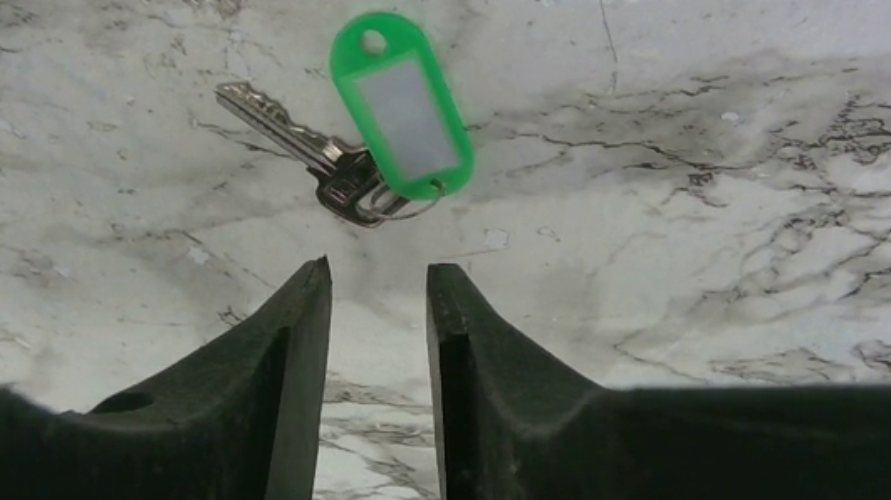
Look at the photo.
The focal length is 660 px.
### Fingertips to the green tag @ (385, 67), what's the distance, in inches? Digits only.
1.8

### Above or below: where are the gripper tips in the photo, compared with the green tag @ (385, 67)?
below

